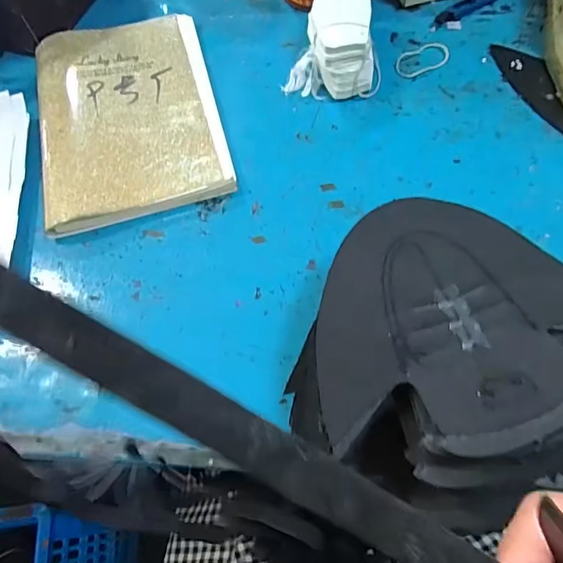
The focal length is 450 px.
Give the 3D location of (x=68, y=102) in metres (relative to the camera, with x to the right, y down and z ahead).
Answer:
(-0.219, -0.184, 0.461)

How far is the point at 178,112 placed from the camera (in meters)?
0.45

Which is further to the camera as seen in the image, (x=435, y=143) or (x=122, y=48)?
(x=122, y=48)

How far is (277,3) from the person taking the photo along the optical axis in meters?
0.54

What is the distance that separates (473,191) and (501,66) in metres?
0.16

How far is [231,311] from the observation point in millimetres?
374

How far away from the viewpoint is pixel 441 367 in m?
0.26

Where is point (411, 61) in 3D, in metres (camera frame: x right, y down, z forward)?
(0.138, -0.233, 0.474)

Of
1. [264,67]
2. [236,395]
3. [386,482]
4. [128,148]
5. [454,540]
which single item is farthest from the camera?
[264,67]

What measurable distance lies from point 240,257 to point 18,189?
0.23m

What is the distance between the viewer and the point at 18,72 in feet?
1.66

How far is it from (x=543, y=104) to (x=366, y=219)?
26.5cm

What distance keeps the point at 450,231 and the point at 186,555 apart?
37.4 cm

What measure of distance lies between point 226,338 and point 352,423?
0.460 ft

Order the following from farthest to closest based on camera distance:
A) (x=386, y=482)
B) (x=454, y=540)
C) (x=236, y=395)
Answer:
(x=236, y=395) → (x=386, y=482) → (x=454, y=540)

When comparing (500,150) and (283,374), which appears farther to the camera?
(500,150)

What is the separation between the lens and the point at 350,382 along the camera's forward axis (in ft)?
0.88

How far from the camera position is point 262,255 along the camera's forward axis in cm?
39.4

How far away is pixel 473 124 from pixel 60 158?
403mm

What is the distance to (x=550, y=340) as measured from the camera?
0.26 m

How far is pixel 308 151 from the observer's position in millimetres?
438

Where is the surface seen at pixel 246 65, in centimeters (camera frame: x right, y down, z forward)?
(-3.8, -23.6, 48.9)
